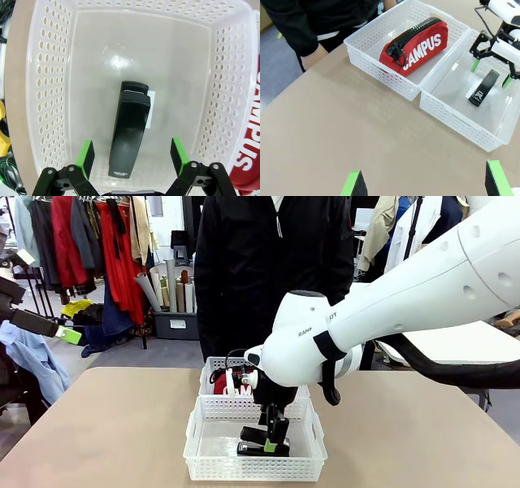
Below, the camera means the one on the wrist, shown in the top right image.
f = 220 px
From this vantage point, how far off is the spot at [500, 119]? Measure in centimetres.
~50.6 cm

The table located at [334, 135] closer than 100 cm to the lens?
Yes

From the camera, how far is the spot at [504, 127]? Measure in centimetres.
~45.3 cm

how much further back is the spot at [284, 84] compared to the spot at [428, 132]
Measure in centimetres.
~115.9 cm

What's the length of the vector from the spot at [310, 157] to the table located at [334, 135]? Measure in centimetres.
~7.0 cm

